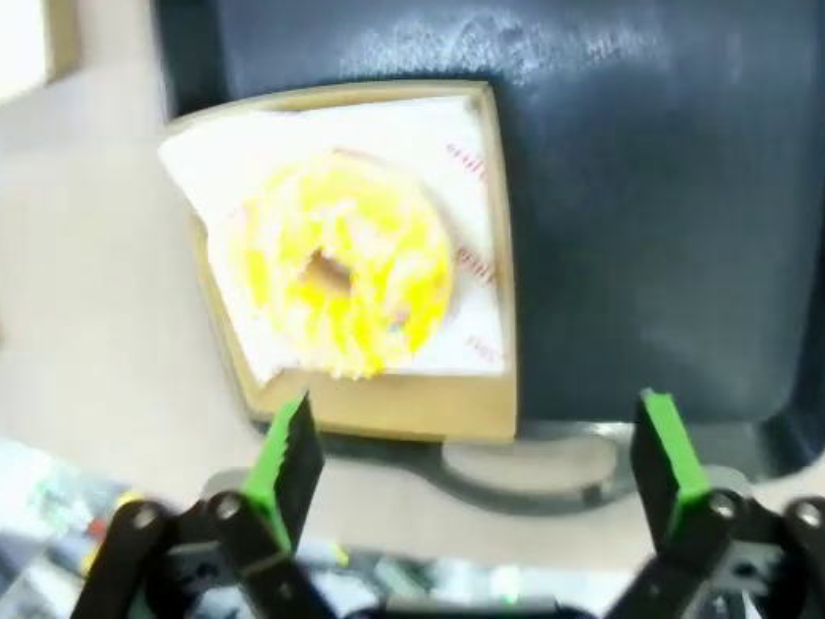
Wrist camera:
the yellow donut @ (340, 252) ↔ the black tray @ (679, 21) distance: 6 in
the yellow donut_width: 3 in
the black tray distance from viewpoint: 7 in
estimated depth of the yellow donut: 8 in
